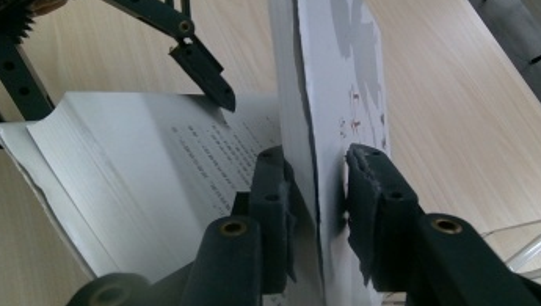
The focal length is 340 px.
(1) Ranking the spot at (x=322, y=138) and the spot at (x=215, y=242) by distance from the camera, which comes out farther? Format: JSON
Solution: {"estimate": "spot at (x=322, y=138)"}
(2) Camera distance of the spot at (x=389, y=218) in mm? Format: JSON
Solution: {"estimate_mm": 74}
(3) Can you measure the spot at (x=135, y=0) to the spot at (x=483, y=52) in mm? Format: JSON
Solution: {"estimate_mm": 447}
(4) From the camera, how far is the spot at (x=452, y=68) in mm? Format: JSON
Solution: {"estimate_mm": 404}
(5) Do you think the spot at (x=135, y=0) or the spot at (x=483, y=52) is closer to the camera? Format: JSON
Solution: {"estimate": "spot at (x=135, y=0)"}
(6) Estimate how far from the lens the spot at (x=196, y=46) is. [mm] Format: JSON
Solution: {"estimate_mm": 164}
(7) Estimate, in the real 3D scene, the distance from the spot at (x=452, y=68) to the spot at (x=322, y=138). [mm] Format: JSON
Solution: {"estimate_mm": 389}
